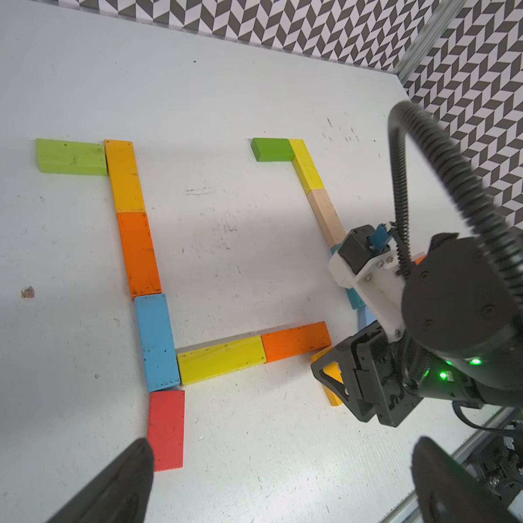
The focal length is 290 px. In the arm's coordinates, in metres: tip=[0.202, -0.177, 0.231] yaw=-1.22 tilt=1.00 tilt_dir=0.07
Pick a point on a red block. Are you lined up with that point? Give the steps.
Red block: pixel (167, 429)
Spot straight below the gripper: (176, 439)
Offset right in the picture ≈ -0.009 m
Offset up in the picture ≈ 0.008 m
Picture right, in the arm's axes = (cos(yaw), sin(yaw)) = (cos(-1.22), sin(-1.22)) = (0.344, -0.939)
Picture up, in the arm's axes = (-sin(yaw), cos(yaw)) = (0.939, 0.344)
Move = offset right × picture right + offset up × picture up = -0.009 × (0.344, -0.939) + 0.008 × (0.939, 0.344) = (0.004, 0.011) m
Target = tip + move = (0.202, -0.177) + (0.004, 0.011) = (0.206, -0.166) m
Length of the move = √(0.004² + 0.011²) = 0.012 m
Lined up (within 0.02 m)? 0.012 < 0.02, so yes
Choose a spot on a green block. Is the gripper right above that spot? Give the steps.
Green block: pixel (72, 156)
Spot straight below the gripper: (176, 439)
Offset right in the picture ≈ -0.144 m
Offset up in the picture ≈ 0.252 m
Picture right, in the arm's axes = (cos(yaw), sin(yaw)) = (cos(-1.22), sin(-1.22)) = (0.344, -0.939)
Picture up, in the arm's axes = (-sin(yaw), cos(yaw)) = (0.939, 0.344)
Move = offset right × picture right + offset up × picture up = -0.144 × (0.344, -0.939) + 0.252 × (0.939, 0.344) = (0.187, 0.222) m
Target = tip + move = (0.202, -0.177) + (0.187, 0.222) = (0.389, 0.045) m
Length of the move = √(0.187² + 0.222²) = 0.290 m
Lined up (within 0.02 m)? 0.290 ≥ 0.02, so no
